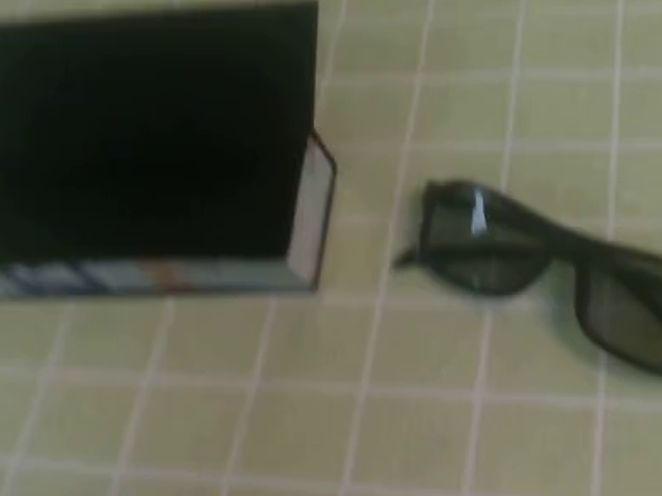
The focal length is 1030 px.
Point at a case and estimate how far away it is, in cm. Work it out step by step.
Position in the image: (144, 145)
Edge pixels: (133, 12), (138, 293)
Size in pixels = sqrt((138 - 133)^2 + (293 - 12)^2) = 281 px
Physical size ≈ 12.9 cm
Depth = focal length * physical size / size in pixels = 1030 * 12.9 / 281 = 47.3 cm
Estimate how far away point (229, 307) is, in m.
0.468
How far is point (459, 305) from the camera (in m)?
0.446
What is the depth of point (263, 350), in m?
0.453
